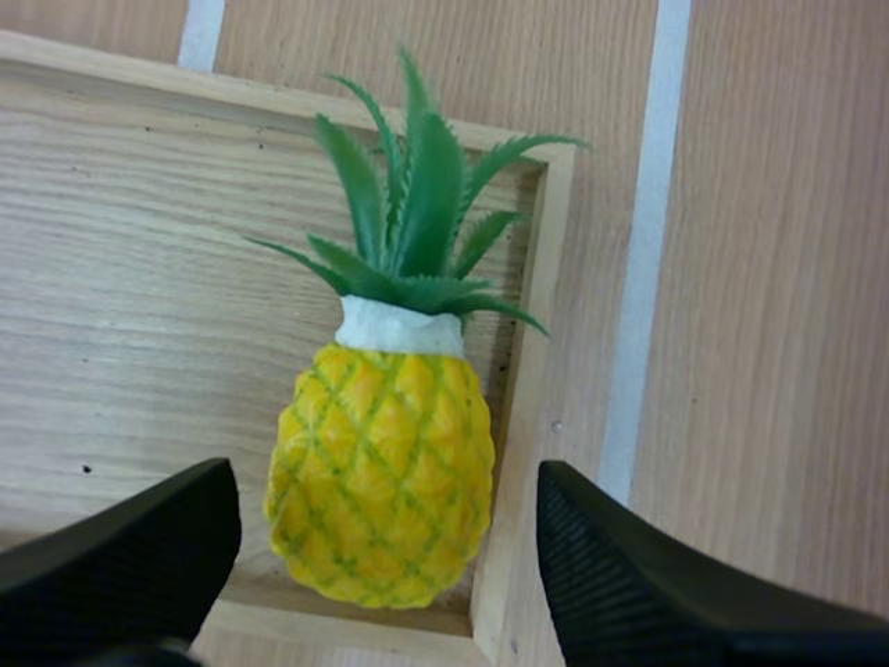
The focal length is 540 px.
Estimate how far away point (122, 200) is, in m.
0.171
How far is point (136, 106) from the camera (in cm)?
17.2
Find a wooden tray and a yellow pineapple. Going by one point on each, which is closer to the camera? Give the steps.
Wooden tray: at (125, 278), depth ≈ 17.0 cm
Yellow pineapple: at (382, 471), depth ≈ 11.5 cm
Depths: 11.5 < 17.0
Closer to the camera: yellow pineapple
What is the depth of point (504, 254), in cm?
17.7
